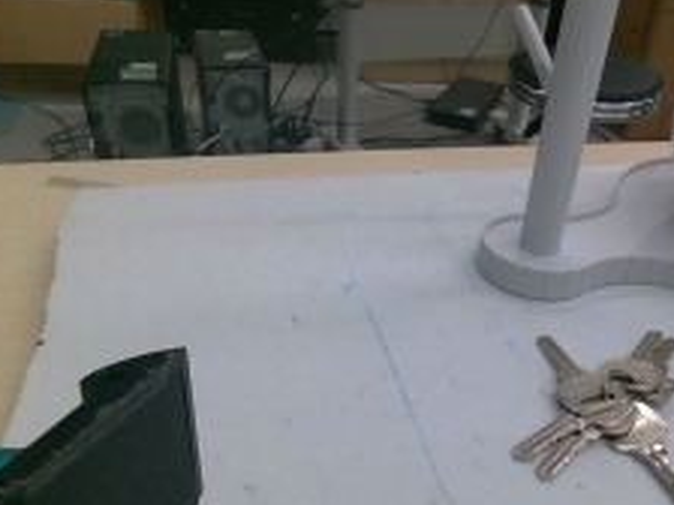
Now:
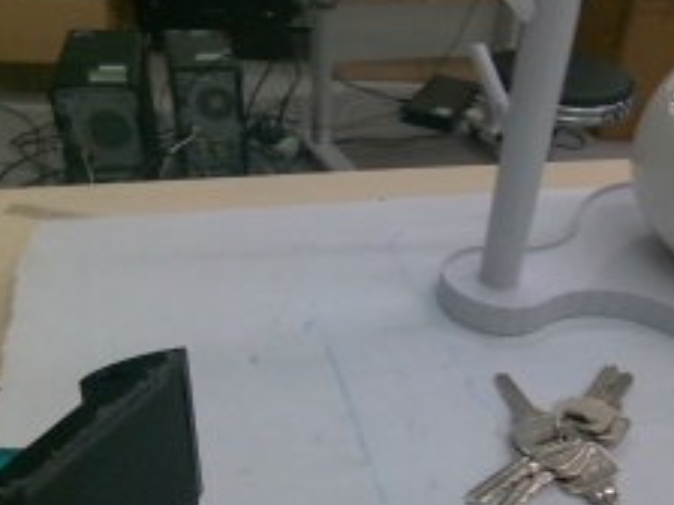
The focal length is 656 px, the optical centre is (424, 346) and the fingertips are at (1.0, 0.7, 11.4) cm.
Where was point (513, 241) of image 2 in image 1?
[553, 209]
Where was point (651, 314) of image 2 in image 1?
out of view
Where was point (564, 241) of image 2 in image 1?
[604, 212]
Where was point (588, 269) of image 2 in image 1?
[630, 237]
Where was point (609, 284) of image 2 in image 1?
[652, 251]
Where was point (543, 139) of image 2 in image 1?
[584, 114]
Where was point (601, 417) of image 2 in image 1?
[647, 378]
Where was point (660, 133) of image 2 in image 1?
out of view
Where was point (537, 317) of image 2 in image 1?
[579, 282]
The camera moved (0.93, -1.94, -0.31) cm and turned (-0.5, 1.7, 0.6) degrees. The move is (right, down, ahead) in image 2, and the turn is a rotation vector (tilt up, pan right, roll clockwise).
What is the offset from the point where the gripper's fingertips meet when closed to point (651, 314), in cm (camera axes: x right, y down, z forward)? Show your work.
Match in image 1: out of view, so can't triangulate
Depth: about 32.7 cm
Right of the camera = (x - centre x) * depth / focal length = (651 - 424) * 32.7 / 656 = 11.3 cm
Down from the camera = (y - centre y) * depth / focal length = (314 - 346) * 32.7 / 656 = -1.6 cm
From the fingertips = (right, down, depth) - fingertips = (11.3, -1.6, 32.7) - (1.0, 0.7, 11.4) = (10.3, -2.3, 21.3) cm
Is that point where the fingertips would close? no
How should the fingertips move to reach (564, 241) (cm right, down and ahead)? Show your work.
Match in image 1: (604, 212)
Lens distortion: small
Without the rotation = (604, 212) rotated by (0.5, -1.7, -0.6) degrees = (582, 205)
Parallax in y = 205 - 241 = -36 px
Pixels from centre = 205 - 346 = -141 px
Depth = (focal length * move down - pixels from centre * move ahead) / parallax = (656 * (-1.94) - (-141) * (-0.31)) / (-36) = (-1272.64 - 43.71) / (-36) = -1316.35 / (-36) = 36.6 cm
Right of the camera = (x - centre x) * depth / focal length = (564 - 424) * 36.6 / 656 = 7.8 cm
Down from the camera = (y - centre y) * depth / focal length = (241 - 346) * 36.6 / 656 = -5.9 cm
From the fingertips = (right, down, depth) - fingertips = (7.8, -5.9, 36.6) - (1.0, 0.7, 11.4) = (6.8, -6.6, 25.2) cm
Is that point where the fingertips would close? no
